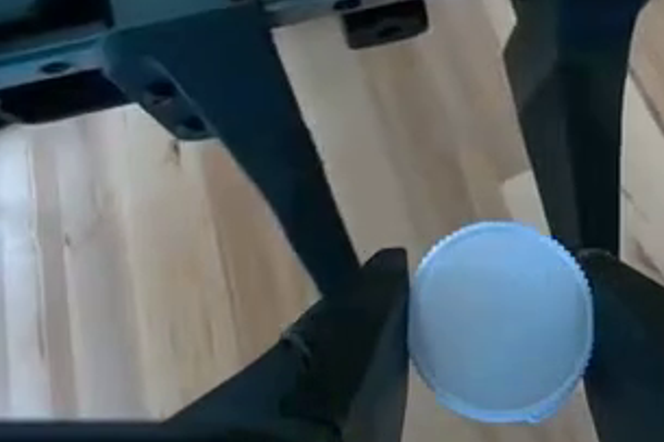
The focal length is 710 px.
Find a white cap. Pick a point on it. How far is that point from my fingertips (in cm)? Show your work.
Where the fingertips would meet: pixel (505, 286), depth ≈ 11.0 cm
White cap: pixel (499, 321), depth ≈ 9.5 cm
Ahead = object depth − fingertip depth = 9.5 − 11.0 = -1.5 cm
Right of the fingertips ≈ -0.2 cm
Down from the fingertips ≈ 0.2 cm
Total distance = √(ahead² + right² + down²) = √((-1.5)² + (-0.2)² + 0.2²) = 1.5 cm
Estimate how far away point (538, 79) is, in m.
0.152
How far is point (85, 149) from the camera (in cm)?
46.5
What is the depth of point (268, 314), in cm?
38.4
